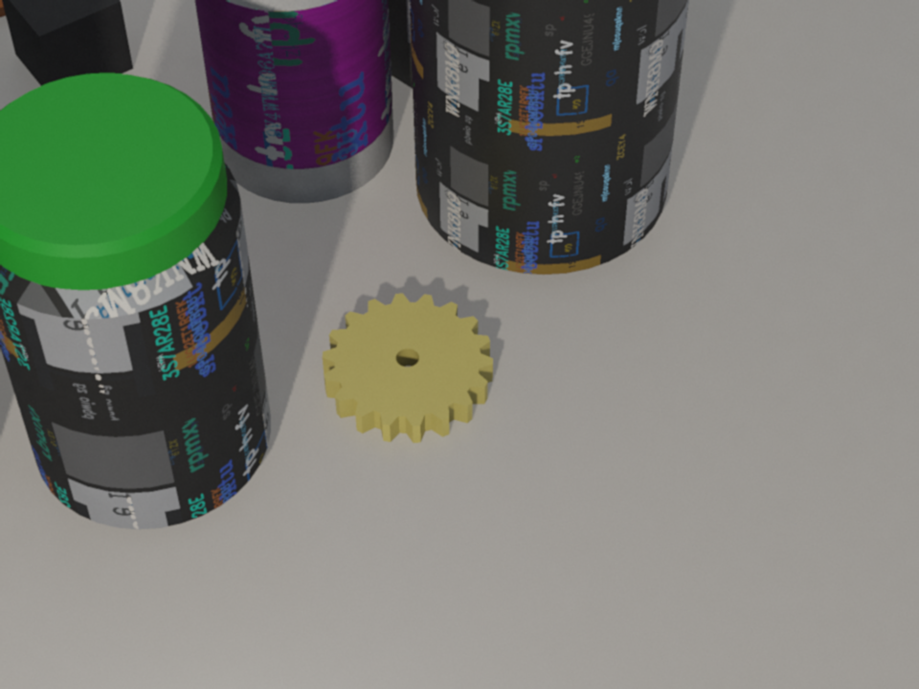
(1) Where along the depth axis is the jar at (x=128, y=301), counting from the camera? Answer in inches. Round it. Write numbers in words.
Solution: Seventeen inches.
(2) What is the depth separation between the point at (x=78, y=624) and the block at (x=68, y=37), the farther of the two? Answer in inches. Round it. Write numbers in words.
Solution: Four inches.
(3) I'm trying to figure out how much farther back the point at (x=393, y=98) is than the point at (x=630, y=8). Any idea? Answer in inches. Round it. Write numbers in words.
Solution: Five inches.
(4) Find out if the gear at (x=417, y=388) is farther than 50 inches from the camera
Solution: Nope.
